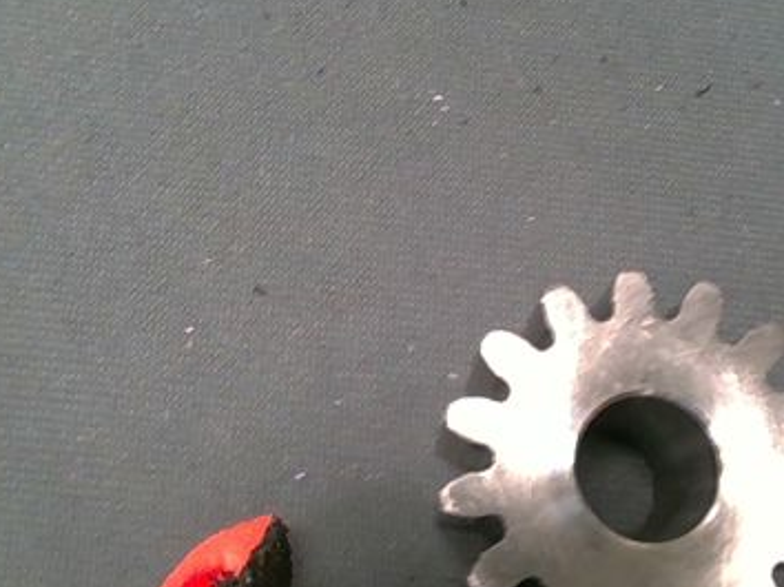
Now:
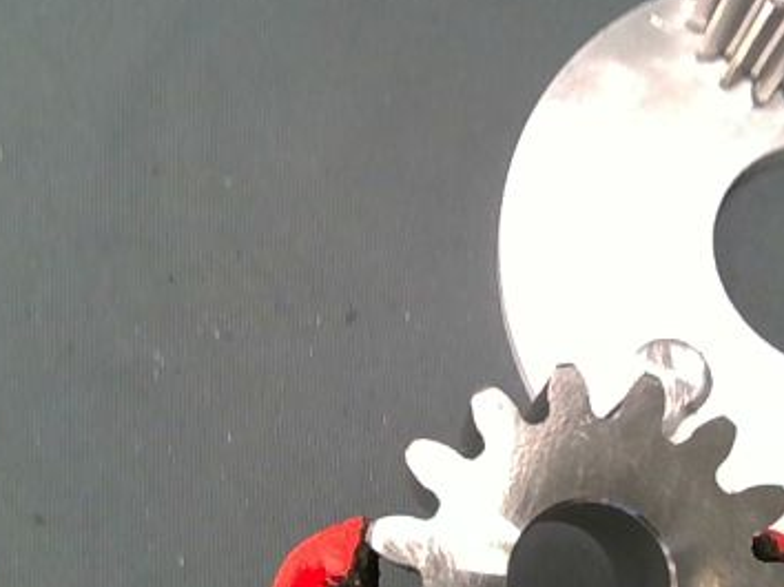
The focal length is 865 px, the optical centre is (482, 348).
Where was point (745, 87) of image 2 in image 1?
out of view
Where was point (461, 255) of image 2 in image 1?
out of view
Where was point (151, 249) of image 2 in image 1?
out of view
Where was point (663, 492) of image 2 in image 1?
moved
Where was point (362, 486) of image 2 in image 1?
hidden
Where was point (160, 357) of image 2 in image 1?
[441, 102]
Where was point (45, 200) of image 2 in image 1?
out of view
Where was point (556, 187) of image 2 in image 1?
out of view
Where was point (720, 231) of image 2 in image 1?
out of view
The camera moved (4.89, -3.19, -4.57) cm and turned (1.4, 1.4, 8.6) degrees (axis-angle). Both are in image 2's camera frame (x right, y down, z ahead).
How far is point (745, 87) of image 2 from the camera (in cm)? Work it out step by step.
In image 1: out of view, so can't triangulate
Depth by eye: about 18.5 cm
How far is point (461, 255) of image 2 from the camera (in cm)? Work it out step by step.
In image 1: out of view, so can't triangulate
Depth by eye: about 17.6 cm
